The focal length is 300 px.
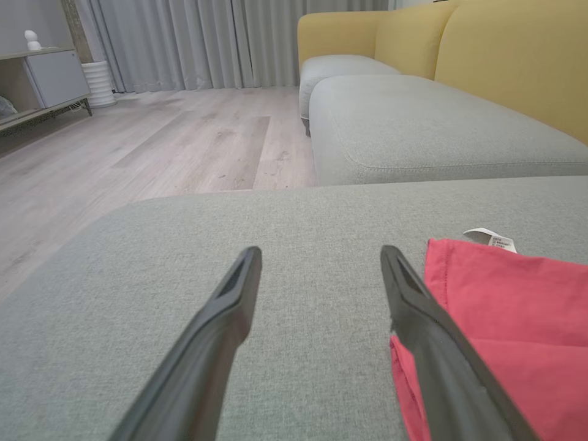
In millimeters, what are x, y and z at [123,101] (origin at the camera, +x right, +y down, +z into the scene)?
(-1626, -1140, 3020)

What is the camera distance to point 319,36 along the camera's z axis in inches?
101.57

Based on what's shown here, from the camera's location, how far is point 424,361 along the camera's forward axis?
69mm

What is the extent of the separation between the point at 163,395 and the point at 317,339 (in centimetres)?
14.6

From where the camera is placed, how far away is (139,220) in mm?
363

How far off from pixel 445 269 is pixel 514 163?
45.9 cm

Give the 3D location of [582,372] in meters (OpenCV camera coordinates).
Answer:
(0.143, 0.076, 0.129)

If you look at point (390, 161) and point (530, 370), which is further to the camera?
point (390, 161)

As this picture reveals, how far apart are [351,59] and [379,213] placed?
2238 mm

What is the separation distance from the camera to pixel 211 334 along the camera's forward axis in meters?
0.071

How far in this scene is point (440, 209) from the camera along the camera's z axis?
0.313 m

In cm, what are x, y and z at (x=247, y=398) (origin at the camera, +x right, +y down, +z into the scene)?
(-2.6, 9.9, 16.4)

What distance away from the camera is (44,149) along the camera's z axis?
185.0 centimetres

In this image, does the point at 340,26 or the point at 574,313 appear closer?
the point at 574,313

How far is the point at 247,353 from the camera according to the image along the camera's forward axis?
18.6 centimetres

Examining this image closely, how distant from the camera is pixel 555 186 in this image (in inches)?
13.92

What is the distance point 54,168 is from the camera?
1569 millimetres

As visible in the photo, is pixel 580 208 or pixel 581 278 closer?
pixel 581 278

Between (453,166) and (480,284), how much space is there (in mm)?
392

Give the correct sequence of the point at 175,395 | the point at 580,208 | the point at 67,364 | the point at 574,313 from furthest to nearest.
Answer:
1. the point at 580,208
2. the point at 67,364
3. the point at 574,313
4. the point at 175,395

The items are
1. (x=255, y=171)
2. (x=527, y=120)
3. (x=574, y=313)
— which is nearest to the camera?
(x=574, y=313)

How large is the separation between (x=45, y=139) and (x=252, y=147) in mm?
1434

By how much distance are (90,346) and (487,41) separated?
1349 millimetres
